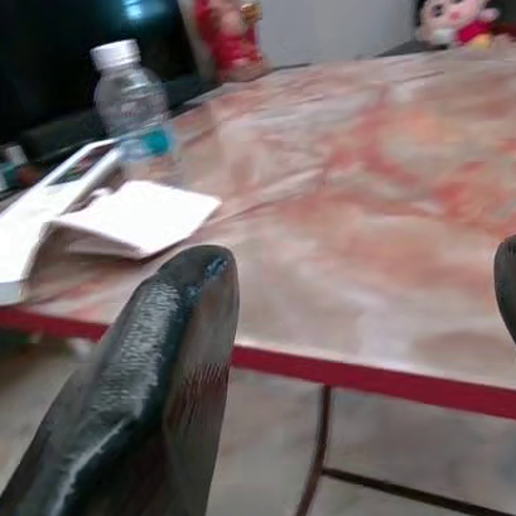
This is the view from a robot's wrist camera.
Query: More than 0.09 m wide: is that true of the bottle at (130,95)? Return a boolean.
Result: false
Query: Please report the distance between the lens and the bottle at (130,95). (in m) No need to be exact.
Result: I'd estimate 0.44 m.
